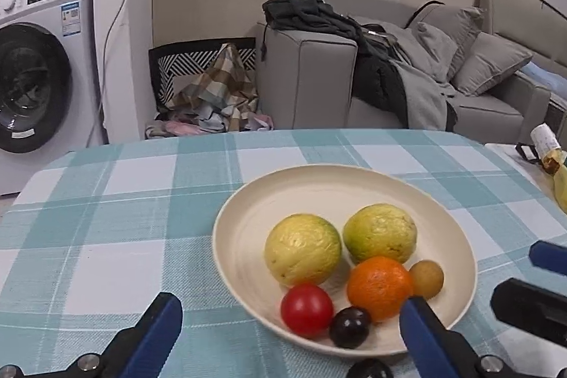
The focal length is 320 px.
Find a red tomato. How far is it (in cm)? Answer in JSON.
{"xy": [306, 309], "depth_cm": 16.7}
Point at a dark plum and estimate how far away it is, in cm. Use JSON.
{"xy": [348, 326], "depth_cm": 16.1}
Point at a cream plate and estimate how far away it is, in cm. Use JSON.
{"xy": [247, 218], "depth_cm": 25.7}
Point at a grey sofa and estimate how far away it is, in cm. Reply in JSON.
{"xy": [488, 112], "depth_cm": 110.5}
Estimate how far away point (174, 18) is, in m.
1.247
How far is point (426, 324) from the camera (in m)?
0.088
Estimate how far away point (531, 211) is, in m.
0.318
